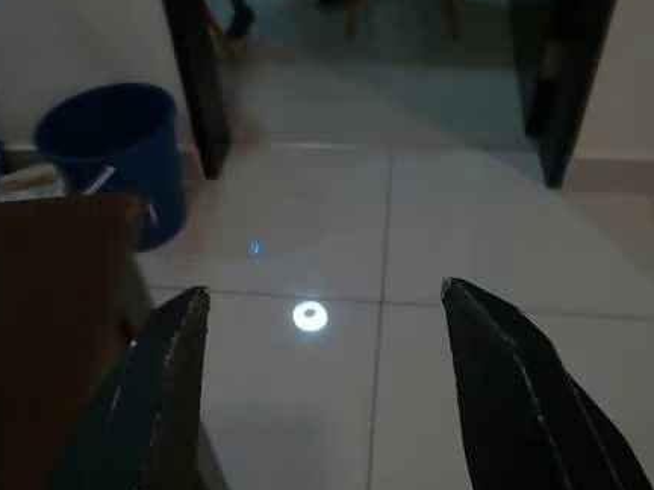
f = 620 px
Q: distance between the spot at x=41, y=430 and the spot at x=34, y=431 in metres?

0.003 meters

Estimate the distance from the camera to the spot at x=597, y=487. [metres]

0.070 meters

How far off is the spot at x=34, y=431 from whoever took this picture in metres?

0.256 meters

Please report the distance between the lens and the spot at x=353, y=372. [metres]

1.028 meters

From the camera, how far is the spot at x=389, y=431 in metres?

0.956 meters

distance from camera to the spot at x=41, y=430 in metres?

0.257 meters

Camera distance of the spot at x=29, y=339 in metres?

0.289 meters

